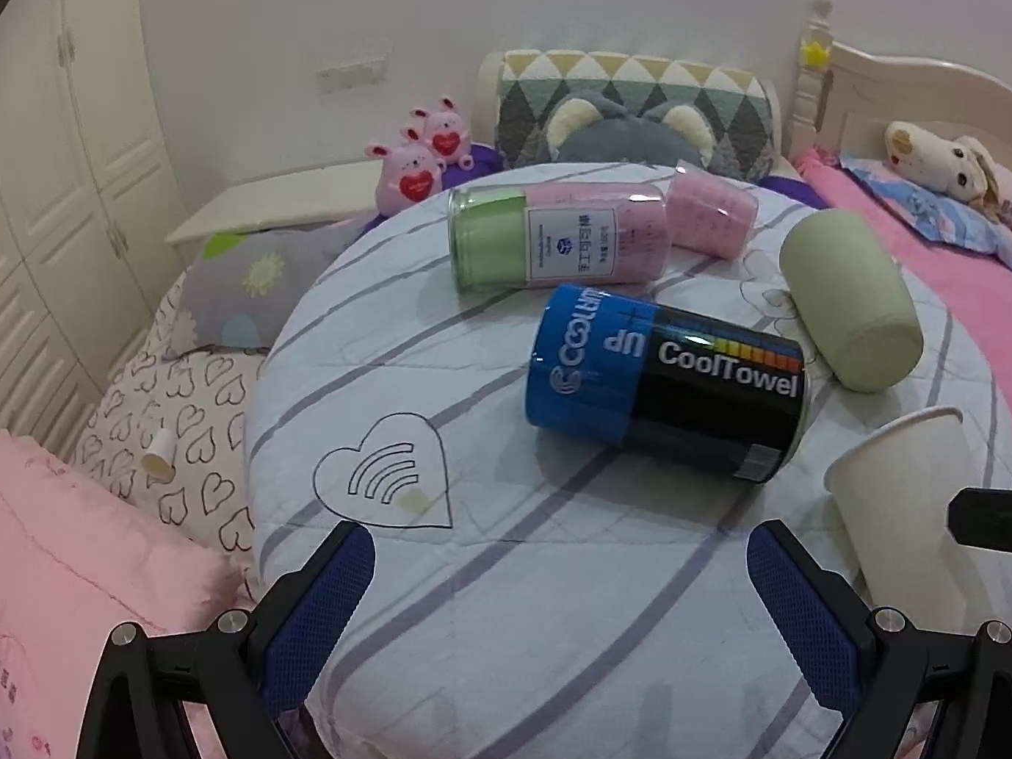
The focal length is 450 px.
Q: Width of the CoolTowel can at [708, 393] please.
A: Around 5.7 centimeters
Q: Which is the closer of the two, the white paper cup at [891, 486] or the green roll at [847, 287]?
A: The white paper cup
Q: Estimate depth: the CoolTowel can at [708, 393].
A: Around 16.0 centimeters
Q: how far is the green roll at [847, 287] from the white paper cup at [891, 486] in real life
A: Around 12.5 centimeters
